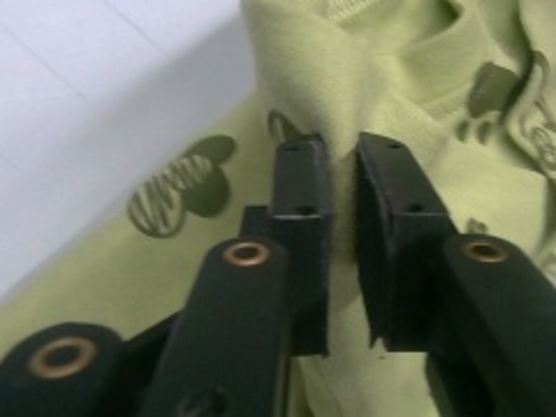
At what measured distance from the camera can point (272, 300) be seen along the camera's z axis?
67 mm

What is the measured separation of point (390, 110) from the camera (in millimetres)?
130

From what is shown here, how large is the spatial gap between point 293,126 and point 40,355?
2.89 inches

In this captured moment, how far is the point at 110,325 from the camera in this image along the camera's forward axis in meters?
0.13

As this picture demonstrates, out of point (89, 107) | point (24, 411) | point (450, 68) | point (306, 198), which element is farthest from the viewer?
point (89, 107)

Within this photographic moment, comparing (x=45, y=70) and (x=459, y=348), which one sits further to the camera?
(x=45, y=70)

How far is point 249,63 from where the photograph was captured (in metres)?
0.18

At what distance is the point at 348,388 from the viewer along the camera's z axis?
0.380 ft

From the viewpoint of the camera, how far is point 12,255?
145mm

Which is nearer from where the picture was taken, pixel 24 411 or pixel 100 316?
pixel 24 411

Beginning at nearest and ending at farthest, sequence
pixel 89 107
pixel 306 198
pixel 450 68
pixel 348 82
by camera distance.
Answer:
pixel 306 198 → pixel 348 82 → pixel 450 68 → pixel 89 107

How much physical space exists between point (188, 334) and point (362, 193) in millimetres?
52

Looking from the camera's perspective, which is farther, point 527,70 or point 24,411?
point 527,70

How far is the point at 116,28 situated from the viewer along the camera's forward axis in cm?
17.4

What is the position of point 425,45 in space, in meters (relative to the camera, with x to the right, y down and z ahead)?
(0.041, -0.045, 0.137)

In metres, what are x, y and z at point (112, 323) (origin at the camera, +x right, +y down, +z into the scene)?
(-0.041, 0.029, 0.128)

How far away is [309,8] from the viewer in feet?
0.41

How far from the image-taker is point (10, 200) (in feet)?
0.49

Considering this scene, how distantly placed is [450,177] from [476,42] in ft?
0.13

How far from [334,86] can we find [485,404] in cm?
6.9

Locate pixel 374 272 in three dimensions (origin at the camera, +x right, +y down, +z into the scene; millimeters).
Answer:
(18, 12, 91)

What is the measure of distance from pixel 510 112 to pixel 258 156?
0.08 metres

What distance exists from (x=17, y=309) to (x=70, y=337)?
82 mm
